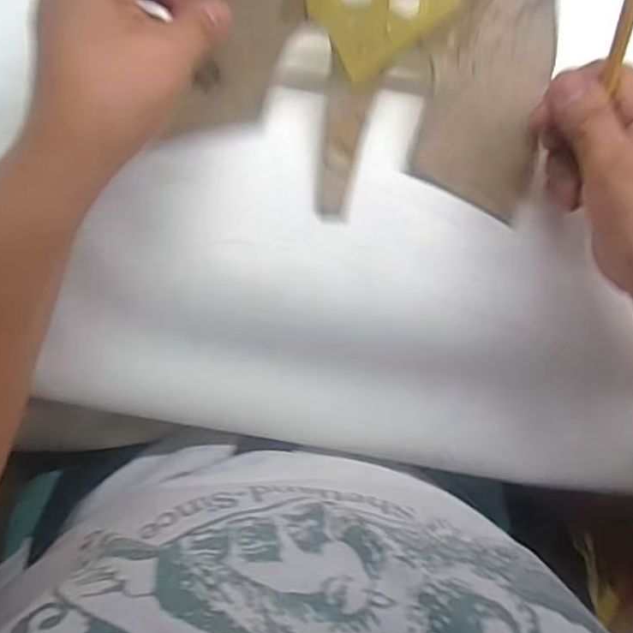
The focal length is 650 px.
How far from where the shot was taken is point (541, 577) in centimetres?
29.7

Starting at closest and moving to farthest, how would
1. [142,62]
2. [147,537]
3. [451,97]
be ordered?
[142,62]
[147,537]
[451,97]

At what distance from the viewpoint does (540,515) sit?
719 mm

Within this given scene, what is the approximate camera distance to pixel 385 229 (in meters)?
0.38

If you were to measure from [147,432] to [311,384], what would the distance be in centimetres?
11.7

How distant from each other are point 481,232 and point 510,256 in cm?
2.2

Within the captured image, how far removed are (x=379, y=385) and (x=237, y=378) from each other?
0.284 feet

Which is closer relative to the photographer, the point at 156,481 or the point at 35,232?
the point at 35,232

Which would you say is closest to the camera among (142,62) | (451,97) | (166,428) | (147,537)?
(142,62)

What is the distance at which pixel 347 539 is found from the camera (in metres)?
0.31

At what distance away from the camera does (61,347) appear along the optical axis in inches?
13.37

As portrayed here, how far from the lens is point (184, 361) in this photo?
1.222ft

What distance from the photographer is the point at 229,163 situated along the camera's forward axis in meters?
0.36

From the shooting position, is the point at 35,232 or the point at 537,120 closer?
the point at 35,232

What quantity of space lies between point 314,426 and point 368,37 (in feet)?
0.74

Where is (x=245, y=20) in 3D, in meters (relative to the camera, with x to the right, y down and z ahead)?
(-0.036, -0.149, 0.314)

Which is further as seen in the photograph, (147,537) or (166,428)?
(166,428)

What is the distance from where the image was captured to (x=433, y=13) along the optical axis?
1.110 ft

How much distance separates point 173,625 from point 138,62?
211 mm

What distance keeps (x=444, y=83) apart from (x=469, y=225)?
0.08 metres

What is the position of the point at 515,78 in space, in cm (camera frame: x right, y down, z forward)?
(10.8, -13.3, 36.1)

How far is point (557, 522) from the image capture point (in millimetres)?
716

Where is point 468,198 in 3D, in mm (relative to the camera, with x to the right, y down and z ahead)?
(87, -71, 386)
